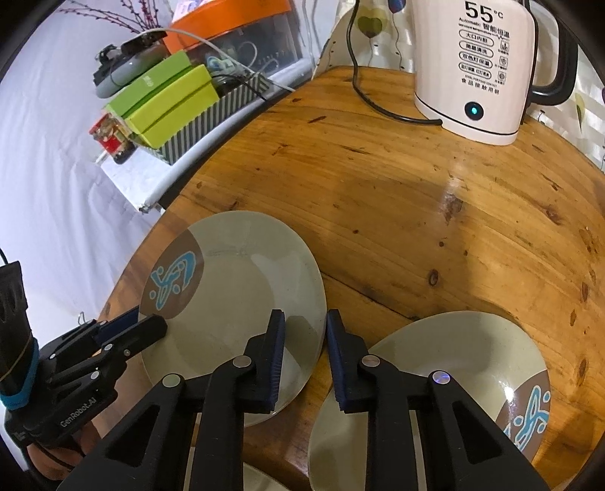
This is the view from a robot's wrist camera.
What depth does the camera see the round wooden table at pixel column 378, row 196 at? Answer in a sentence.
The depth is 17.0 centimetres.

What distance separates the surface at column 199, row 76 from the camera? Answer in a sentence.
I'd estimate 26.4 centimetres.

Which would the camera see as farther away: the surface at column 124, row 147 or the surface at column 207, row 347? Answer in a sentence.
My answer is the surface at column 124, row 147.

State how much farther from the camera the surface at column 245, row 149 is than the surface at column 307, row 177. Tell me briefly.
Close to 5.0 centimetres.

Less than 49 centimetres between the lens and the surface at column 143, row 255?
Yep

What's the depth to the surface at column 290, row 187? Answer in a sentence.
The depth is 19.8 centimetres.

